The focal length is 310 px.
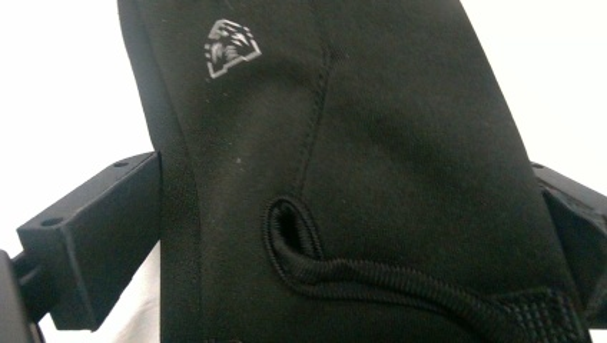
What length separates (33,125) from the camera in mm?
117

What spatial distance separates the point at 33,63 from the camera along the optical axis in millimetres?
124

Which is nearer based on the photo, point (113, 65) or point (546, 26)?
point (113, 65)

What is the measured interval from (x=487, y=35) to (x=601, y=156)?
0.06 m

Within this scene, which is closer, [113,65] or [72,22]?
[113,65]

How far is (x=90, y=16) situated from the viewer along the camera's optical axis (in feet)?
0.41

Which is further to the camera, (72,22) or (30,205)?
(72,22)

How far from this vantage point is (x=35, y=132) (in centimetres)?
11.6

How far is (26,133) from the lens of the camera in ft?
0.38

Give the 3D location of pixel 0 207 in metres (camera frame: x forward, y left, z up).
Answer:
(0.107, 0.105, -0.013)

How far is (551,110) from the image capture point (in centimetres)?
11.7

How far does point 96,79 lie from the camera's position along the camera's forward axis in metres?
0.12

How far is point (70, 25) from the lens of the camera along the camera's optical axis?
0.13m

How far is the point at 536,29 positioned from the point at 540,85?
0.086 feet

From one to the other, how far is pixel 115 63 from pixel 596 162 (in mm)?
173

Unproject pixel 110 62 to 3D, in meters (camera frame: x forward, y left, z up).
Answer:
(0.106, 0.066, 0.038)

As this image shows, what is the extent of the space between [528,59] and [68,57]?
18.6cm
